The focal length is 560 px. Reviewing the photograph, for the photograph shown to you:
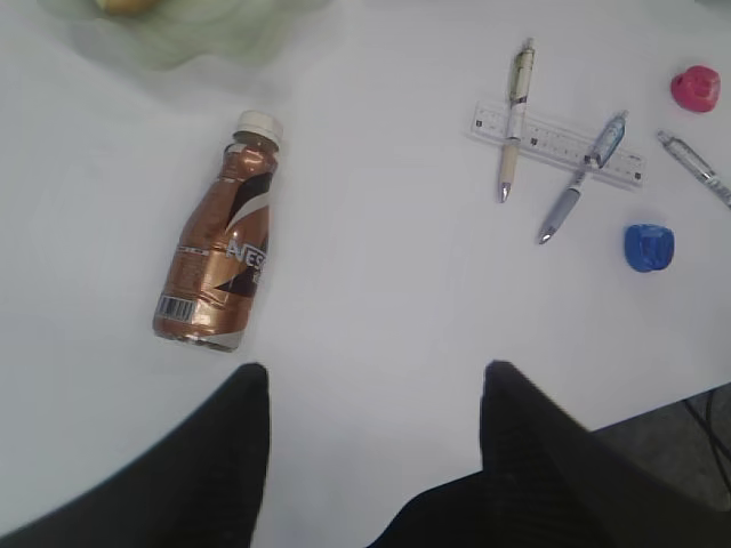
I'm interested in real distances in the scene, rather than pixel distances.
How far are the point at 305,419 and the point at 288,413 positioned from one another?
0.043 feet

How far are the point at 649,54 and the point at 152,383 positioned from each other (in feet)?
1.654

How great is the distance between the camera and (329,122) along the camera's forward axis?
17.50 inches

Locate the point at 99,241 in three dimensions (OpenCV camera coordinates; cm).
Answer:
(-18.5, -1.0, 39.4)

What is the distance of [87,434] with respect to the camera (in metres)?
0.374

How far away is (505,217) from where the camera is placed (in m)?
0.465

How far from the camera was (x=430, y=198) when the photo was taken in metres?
0.453

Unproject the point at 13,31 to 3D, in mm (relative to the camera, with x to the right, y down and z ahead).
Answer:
(-251, -160, 403)

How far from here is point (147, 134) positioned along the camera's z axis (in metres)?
0.412

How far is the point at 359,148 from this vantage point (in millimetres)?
446

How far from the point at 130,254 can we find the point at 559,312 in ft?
1.094

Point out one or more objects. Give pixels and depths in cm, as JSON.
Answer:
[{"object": "ruler", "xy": [557, 144], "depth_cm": 47.8}, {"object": "pink sharpener", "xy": [695, 87], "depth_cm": 50.2}, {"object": "blue pen", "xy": [580, 174], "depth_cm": 48.3}, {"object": "cream pen", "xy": [514, 120], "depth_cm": 47.1}, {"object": "blue sharpener", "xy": [649, 246], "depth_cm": 46.9}, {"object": "coffee", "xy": [225, 248], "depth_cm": 35.6}]

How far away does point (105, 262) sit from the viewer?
15.46 inches

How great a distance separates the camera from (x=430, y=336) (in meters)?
0.436

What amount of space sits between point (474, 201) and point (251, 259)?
0.638ft

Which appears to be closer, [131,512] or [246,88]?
[131,512]

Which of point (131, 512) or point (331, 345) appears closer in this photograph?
point (131, 512)

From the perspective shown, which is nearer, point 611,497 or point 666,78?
point 611,497
